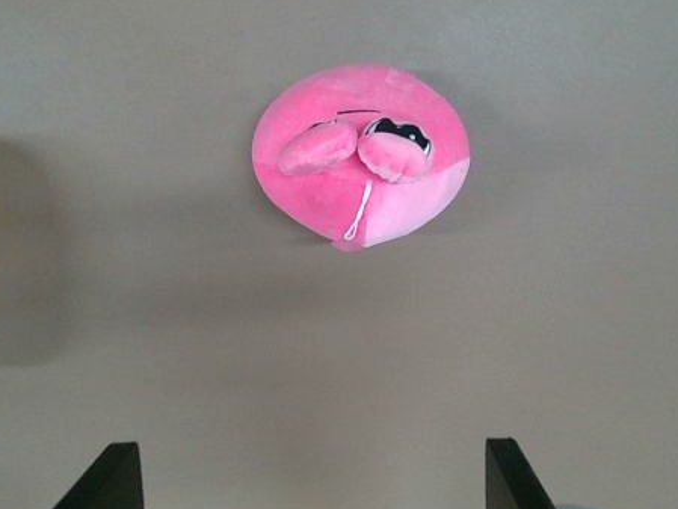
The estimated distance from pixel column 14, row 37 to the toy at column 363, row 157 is 0.412 meters.
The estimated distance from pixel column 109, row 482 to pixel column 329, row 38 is 0.508 meters.
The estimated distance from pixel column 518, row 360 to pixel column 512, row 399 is 0.048 meters.
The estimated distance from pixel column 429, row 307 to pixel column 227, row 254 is 0.225 meters.
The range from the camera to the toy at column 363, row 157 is 0.423 meters.
